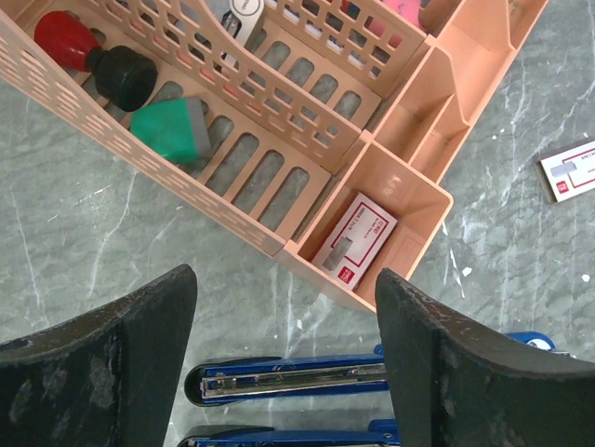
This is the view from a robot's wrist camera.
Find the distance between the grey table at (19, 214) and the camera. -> ~0.286 m
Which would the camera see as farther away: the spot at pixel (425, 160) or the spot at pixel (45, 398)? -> the spot at pixel (425, 160)
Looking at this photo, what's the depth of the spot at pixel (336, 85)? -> ~0.332 m
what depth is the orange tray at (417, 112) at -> ~0.317 m
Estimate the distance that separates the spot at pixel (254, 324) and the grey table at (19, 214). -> ~0.186 m
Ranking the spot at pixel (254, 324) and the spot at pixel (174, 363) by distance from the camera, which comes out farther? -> the spot at pixel (254, 324)
